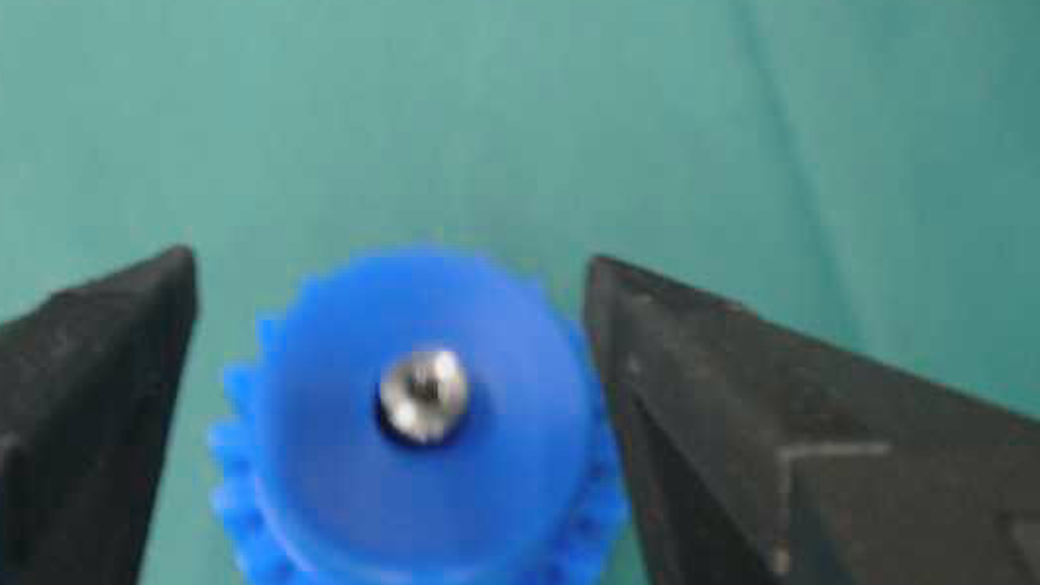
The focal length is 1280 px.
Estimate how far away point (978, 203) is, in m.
0.245
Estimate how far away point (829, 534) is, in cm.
9.1
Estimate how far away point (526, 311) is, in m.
0.189
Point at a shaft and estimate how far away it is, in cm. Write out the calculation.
Position in the image: (426, 391)
Edge pixels: (423, 352), (423, 444)
Size in pixels = 444 − 352 = 92 px
True size ≈ 1.3 cm
Distance from the camera = focal length × true size / size in pixels = 1280 × 1.3 / 92 = 18.1 cm
